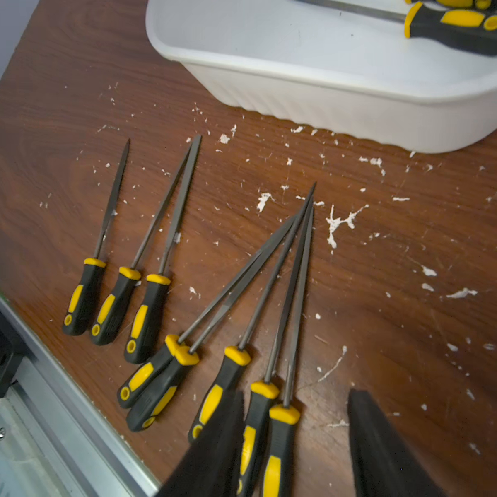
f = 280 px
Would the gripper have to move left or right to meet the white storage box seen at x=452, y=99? right
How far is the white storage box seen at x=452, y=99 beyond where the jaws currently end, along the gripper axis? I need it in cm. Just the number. 5.9
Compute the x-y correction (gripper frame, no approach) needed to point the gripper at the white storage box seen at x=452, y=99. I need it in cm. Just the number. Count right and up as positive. (6.4, 8.8)
